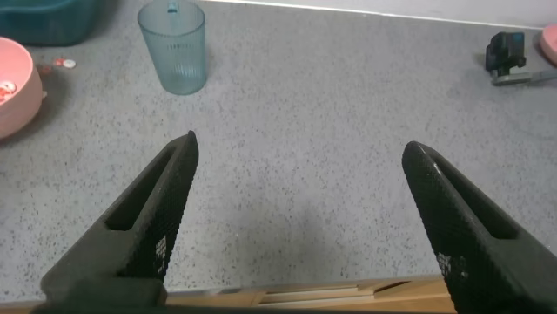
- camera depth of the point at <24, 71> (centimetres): 36.5
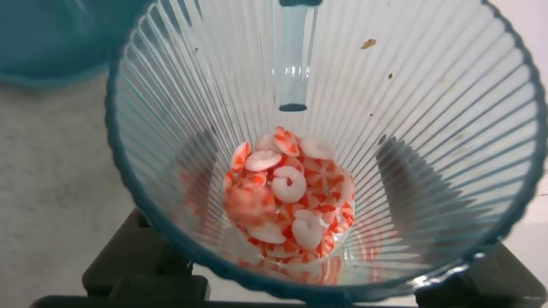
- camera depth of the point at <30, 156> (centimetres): 23.6
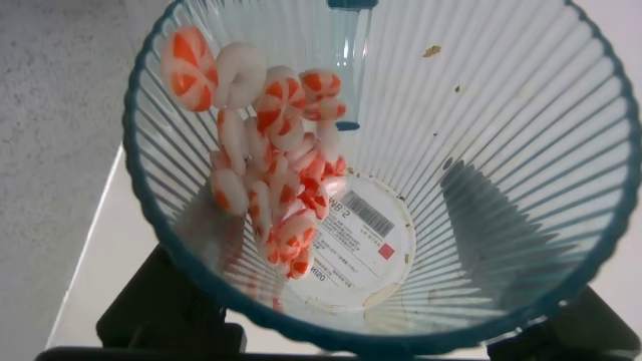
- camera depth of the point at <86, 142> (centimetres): 32.4
